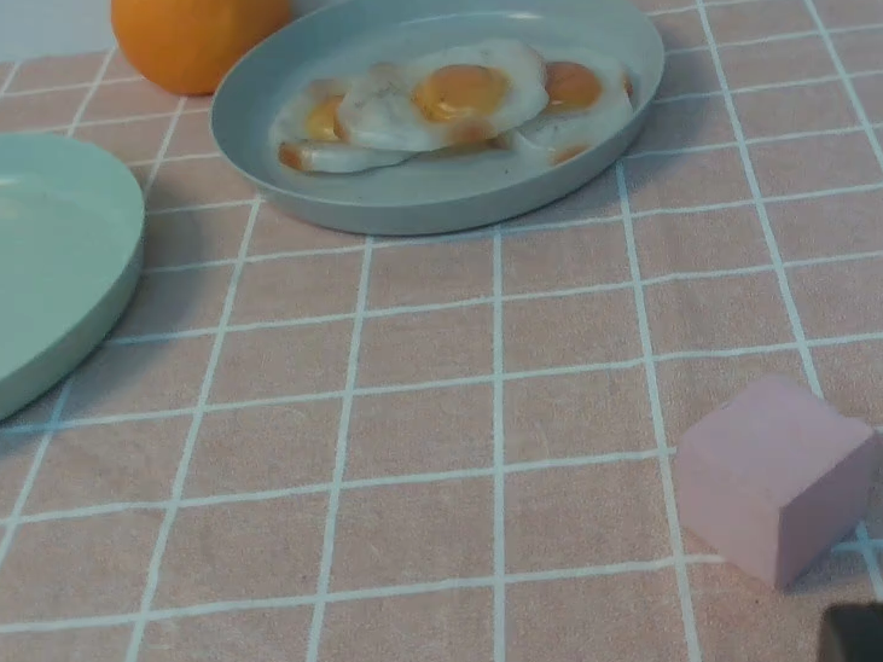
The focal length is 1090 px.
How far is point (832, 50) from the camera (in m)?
0.480
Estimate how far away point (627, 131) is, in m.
0.420
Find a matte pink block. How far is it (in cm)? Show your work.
Position in the image: (777, 458)
Endpoints: (726, 557), (817, 398)
Size in pixels = sqrt((817 - 726)^2 + (557 - 398)^2) = 183 px
Actual size ≈ 4.7 cm
Depth = focal length * actual size / size in pixels = 1090 * 4.7 / 183 = 28.0 cm
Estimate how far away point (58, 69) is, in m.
0.552
